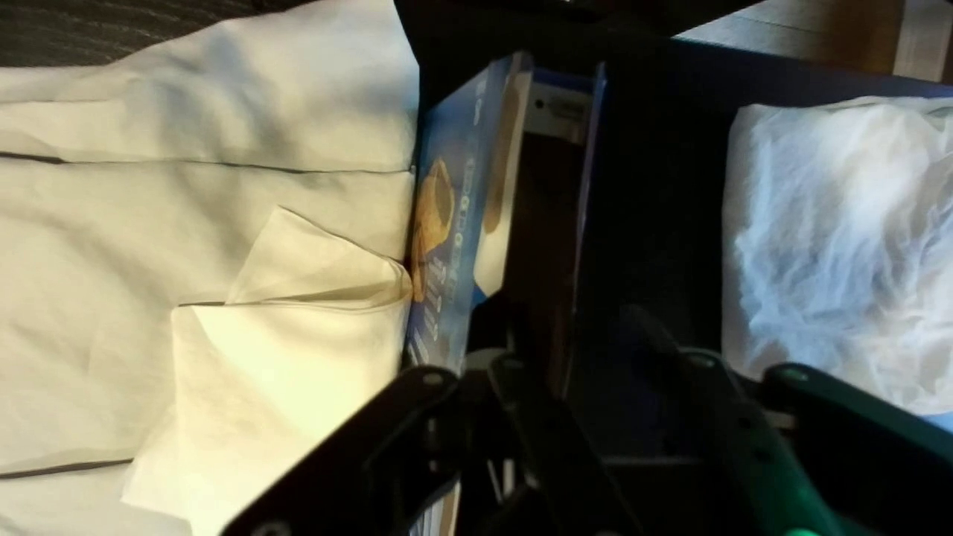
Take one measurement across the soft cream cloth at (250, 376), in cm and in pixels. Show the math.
Physical span: about 17.0 cm
Edge pixels: (125, 499), (375, 255)
Span in pixels = sqrt((375 - 125)^2 + (499 - 255)^2) = 349 px
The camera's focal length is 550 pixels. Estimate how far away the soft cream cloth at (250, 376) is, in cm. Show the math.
Depth = focal length * physical span / span in pixels = 550 * 17.0 / 349 = 26.8 cm
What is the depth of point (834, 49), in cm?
129.3
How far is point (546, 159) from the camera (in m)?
0.152
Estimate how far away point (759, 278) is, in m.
0.381
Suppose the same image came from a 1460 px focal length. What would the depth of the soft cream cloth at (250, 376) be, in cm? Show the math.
Depth = focal length * physical span / span in pixels = 1460 * 17.0 / 349 = 71.1 cm
